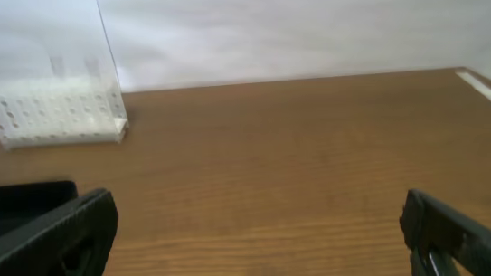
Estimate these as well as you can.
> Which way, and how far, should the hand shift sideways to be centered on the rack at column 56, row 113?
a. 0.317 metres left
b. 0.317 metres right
a
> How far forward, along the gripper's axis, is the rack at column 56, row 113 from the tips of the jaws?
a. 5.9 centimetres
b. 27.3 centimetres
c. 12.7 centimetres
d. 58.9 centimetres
b
